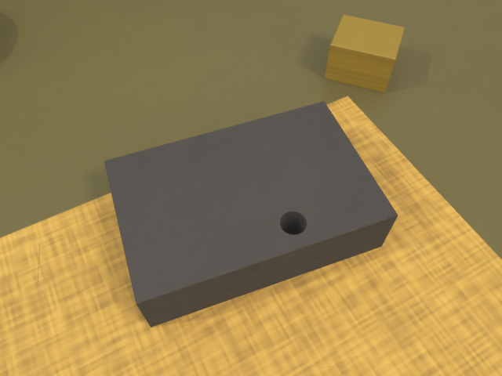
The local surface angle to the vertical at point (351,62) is 0°.
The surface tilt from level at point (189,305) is 90°.
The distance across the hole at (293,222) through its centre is 14 millimeters.
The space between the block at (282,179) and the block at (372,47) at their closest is 59 millimeters.
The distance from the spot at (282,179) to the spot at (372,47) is 134 millimeters.
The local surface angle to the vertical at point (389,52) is 90°.
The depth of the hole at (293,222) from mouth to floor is 22 millimeters.
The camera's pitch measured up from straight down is 35°.
